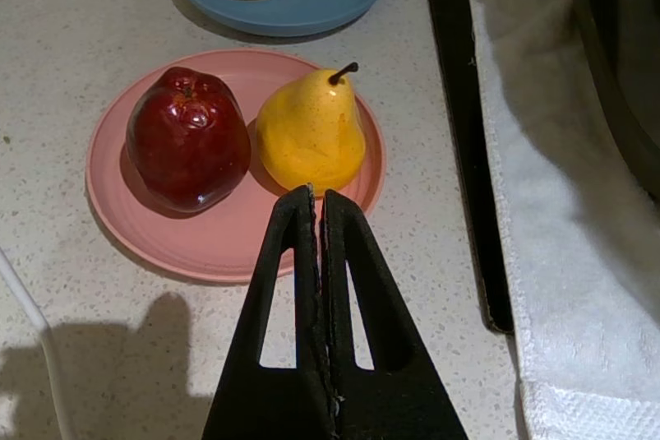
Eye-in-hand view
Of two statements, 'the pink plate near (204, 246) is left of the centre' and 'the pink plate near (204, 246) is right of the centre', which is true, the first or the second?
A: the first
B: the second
A: the first
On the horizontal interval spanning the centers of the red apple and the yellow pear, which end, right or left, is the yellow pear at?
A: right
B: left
A: right
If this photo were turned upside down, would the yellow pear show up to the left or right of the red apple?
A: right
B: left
B: left
